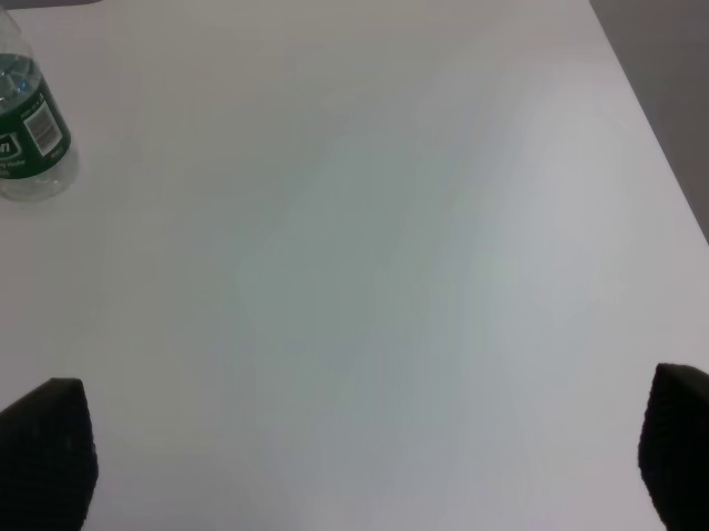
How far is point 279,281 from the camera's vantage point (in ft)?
1.353

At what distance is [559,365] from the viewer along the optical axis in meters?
0.380

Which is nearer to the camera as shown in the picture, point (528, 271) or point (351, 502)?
point (351, 502)

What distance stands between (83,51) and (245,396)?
13.58 inches

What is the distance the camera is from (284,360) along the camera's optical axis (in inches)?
14.96

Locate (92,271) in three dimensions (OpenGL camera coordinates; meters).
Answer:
(-0.160, -0.001, -0.416)

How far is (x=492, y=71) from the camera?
53.6 cm

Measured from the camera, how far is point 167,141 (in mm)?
485

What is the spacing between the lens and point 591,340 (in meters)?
0.390

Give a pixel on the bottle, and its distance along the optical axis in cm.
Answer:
[28,133], 38.4 cm

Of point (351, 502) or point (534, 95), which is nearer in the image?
point (351, 502)

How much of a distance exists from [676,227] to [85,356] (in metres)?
0.377

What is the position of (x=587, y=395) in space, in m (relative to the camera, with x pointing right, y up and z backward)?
(0.130, -0.069, -0.370)

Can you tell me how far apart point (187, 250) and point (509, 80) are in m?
0.286

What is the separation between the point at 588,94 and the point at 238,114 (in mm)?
270

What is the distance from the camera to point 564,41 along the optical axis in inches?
22.03

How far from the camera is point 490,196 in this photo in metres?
0.457

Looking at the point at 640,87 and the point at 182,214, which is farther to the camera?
the point at 640,87
